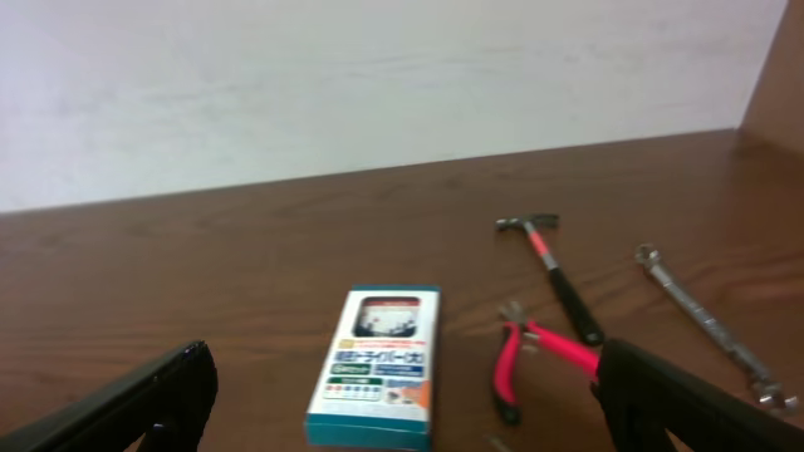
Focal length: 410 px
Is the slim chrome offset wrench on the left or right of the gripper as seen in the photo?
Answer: right
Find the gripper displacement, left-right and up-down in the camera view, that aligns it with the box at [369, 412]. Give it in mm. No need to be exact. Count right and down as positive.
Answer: -18, +138
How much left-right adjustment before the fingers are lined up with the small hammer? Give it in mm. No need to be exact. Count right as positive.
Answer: +153
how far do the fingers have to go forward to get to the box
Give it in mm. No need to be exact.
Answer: 107
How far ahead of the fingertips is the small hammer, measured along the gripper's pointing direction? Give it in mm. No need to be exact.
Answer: 337
